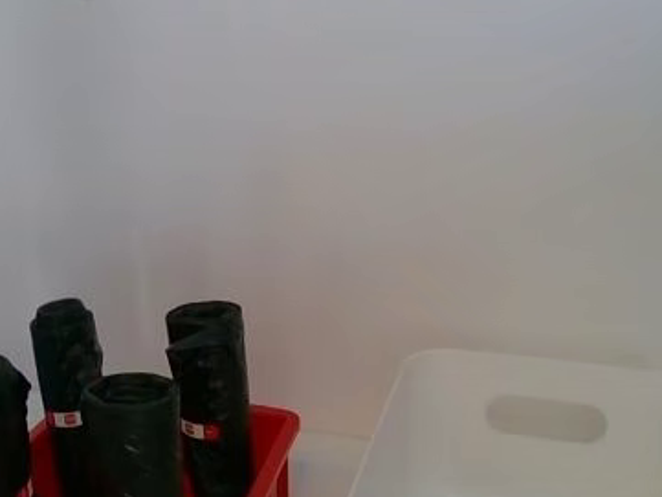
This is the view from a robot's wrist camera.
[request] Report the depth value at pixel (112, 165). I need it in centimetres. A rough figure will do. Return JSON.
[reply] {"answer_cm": 59}
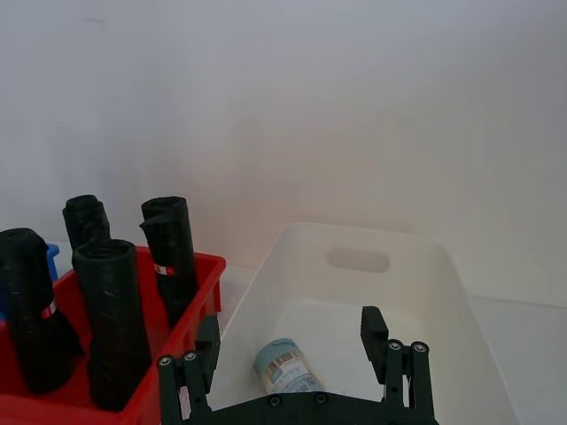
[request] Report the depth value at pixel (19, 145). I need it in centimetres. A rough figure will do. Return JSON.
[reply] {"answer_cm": 56}
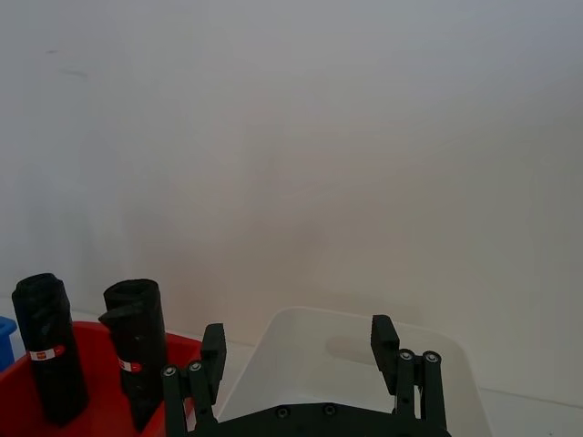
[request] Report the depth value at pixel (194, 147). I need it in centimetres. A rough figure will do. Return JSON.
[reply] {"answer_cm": 43}
